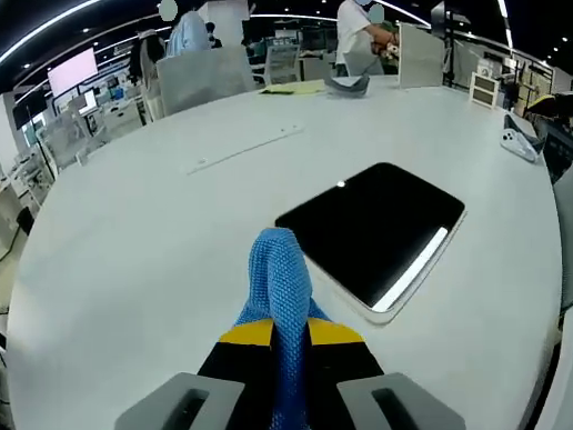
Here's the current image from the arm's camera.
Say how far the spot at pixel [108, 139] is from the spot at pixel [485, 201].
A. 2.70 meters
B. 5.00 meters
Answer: A
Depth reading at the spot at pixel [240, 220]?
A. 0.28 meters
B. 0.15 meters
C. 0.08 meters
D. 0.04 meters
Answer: A
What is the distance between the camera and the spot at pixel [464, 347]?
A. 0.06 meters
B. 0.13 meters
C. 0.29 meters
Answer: B
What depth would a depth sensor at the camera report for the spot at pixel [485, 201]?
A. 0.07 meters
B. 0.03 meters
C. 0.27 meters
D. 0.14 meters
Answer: C
